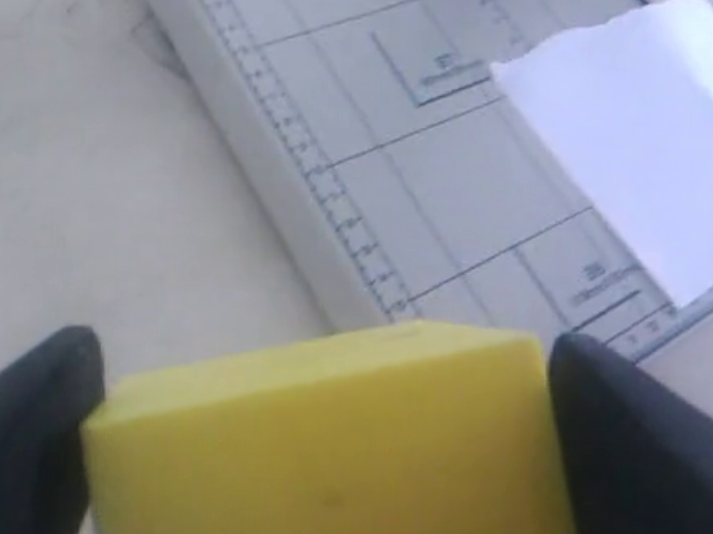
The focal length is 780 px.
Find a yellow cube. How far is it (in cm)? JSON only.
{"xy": [356, 484], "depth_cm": 9.6}
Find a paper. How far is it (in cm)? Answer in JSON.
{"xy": [678, 135], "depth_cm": 29.4}
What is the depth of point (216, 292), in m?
0.26
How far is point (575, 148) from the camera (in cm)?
28.0
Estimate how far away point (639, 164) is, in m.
0.28
